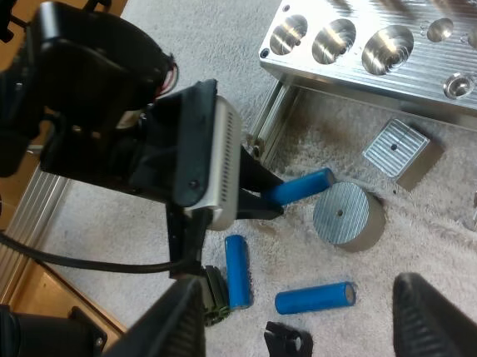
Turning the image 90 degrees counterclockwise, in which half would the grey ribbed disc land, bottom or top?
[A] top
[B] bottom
A
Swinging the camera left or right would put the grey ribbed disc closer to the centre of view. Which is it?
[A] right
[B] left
A
